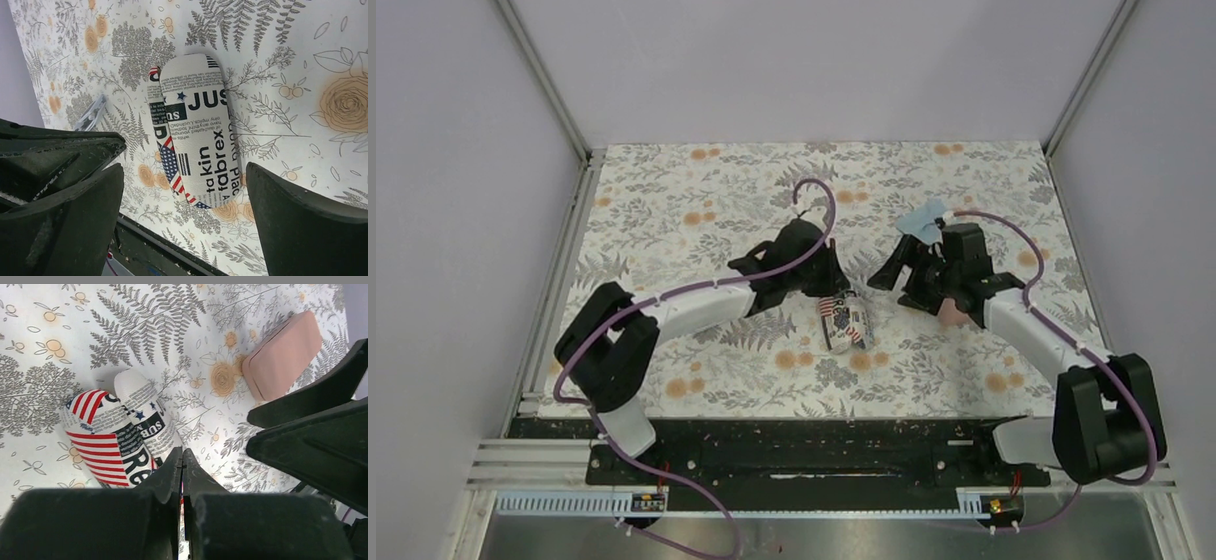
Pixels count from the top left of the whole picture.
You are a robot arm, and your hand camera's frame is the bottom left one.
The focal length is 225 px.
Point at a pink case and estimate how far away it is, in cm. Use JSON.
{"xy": [281, 356], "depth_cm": 31.5}
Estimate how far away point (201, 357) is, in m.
0.278
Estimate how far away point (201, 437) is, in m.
0.286
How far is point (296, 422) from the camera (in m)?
0.130
